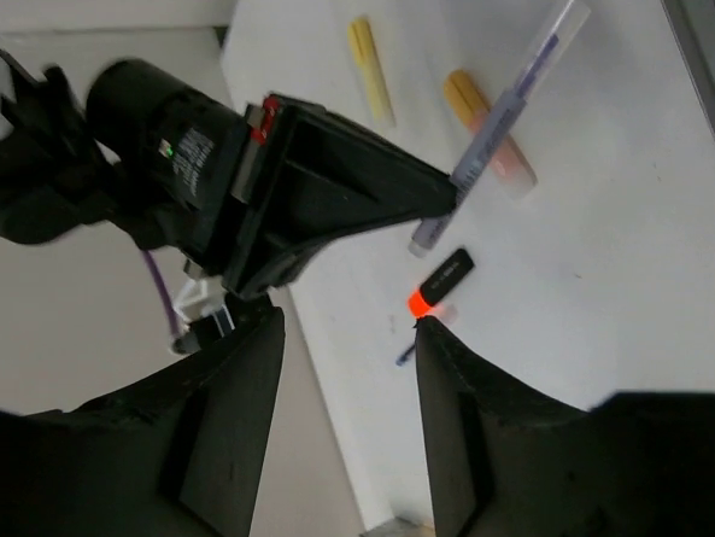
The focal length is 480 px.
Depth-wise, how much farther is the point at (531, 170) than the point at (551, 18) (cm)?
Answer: 17.2 centimetres
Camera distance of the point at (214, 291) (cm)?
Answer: 26.7 centimetres
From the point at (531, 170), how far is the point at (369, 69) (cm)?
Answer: 21.3 centimetres
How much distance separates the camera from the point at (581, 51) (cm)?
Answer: 29.4 centimetres
